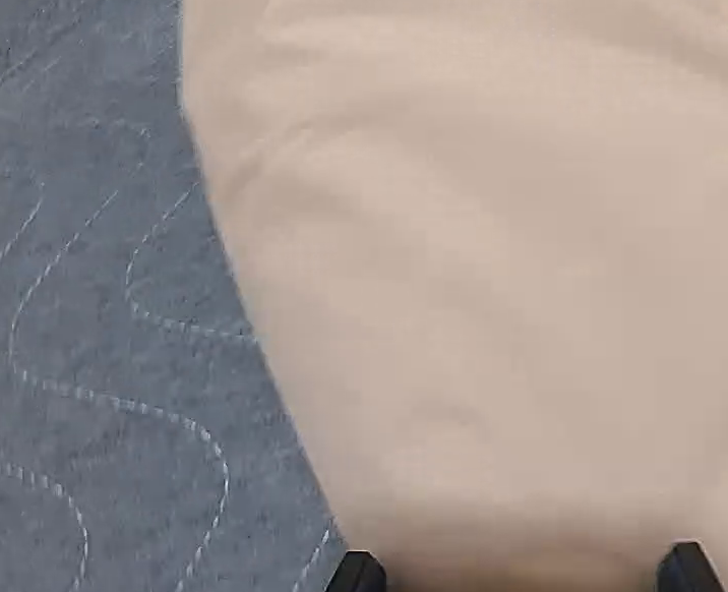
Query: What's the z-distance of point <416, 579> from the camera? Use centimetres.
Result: Roughly 11.3 cm.
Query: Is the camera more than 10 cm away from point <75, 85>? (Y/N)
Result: Y
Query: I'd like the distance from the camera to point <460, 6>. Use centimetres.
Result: 17.4 cm.
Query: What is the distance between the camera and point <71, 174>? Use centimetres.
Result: 19.8 cm, roughly.
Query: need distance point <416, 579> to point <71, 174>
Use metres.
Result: The distance is about 0.172 m.
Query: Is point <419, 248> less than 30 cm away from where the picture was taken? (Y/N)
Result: Y
